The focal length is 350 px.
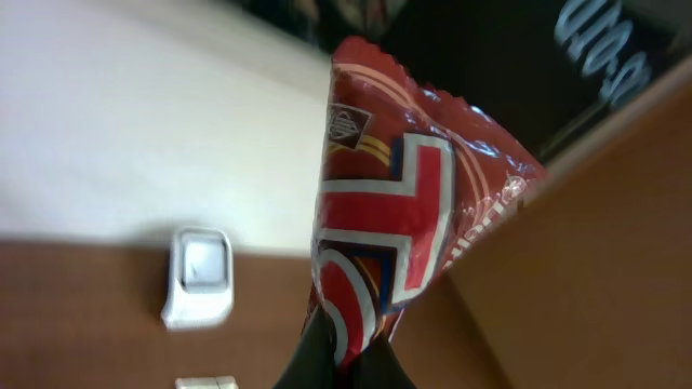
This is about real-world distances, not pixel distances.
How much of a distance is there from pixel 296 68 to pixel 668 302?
2.769 feet

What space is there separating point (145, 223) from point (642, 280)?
964 millimetres

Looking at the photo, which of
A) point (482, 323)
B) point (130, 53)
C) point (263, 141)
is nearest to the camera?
point (130, 53)

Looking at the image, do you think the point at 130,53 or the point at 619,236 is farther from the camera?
the point at 619,236

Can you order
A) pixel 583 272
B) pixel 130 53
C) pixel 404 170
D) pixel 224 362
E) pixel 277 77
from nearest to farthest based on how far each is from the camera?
pixel 404 170
pixel 130 53
pixel 277 77
pixel 224 362
pixel 583 272

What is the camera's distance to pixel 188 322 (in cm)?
51.8

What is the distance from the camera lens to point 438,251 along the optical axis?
0.243ft

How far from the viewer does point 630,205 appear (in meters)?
0.758

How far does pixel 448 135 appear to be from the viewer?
82mm

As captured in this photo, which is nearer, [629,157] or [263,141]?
[263,141]

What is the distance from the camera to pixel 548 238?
88.9cm

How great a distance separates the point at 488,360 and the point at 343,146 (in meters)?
1.047

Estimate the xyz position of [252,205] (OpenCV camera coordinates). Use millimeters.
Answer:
(-159, 17, 588)

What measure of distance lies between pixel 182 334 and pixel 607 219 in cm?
89.3

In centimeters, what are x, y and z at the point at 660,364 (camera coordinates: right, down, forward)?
(63.2, 34.2, 70.3)

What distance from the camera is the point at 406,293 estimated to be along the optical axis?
0.238ft

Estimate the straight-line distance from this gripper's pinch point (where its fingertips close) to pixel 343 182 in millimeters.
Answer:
41

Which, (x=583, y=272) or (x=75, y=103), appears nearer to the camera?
(x=75, y=103)

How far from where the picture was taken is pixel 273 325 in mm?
625

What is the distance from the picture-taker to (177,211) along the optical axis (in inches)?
21.20

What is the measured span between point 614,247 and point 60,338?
1.018 meters

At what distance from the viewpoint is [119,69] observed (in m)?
0.359

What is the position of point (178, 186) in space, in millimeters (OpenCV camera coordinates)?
(-242, -13, 503)

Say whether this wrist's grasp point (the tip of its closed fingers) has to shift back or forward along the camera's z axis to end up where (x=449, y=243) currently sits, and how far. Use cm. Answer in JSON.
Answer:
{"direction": "back", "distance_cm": 2.0}

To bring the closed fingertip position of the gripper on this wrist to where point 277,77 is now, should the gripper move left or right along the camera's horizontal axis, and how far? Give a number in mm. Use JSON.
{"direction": "left", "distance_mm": 85}

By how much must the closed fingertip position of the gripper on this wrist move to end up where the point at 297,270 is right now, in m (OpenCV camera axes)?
(-0.105, 0.127, 0.656)

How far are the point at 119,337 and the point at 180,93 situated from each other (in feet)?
1.119
